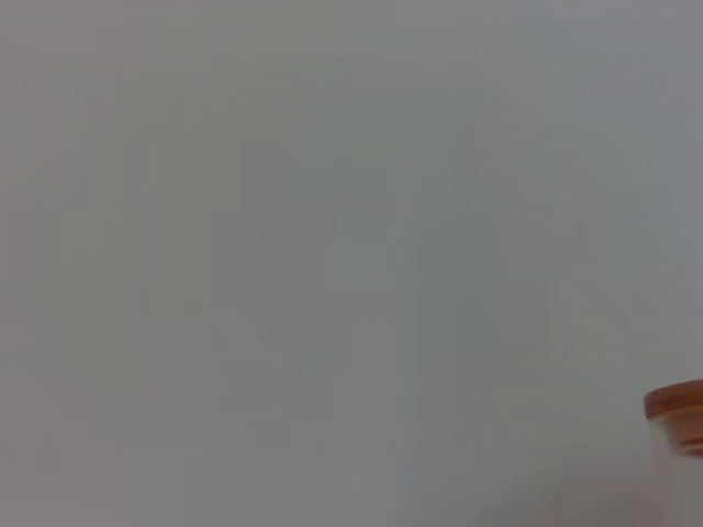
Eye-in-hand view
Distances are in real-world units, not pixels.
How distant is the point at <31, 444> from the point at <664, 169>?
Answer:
Straight line: 49.7 centimetres.
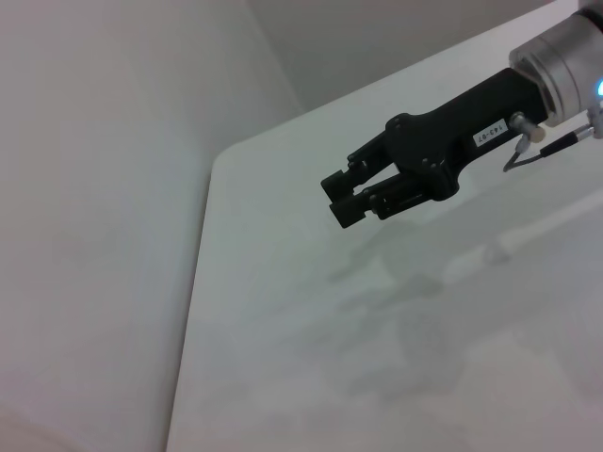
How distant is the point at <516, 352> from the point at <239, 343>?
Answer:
Straight line: 20.7 centimetres.
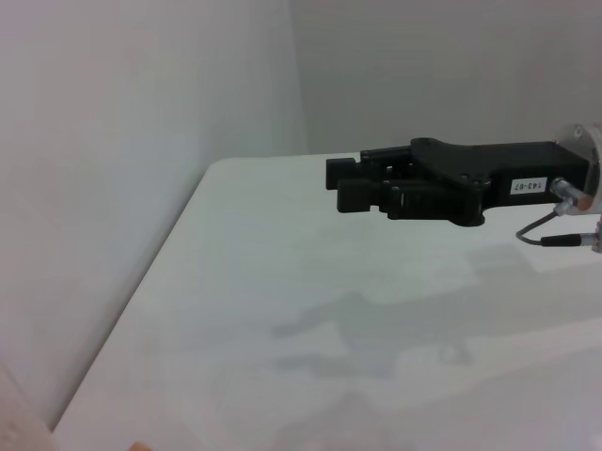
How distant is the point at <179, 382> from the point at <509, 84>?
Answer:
Straight line: 81.1 centimetres.
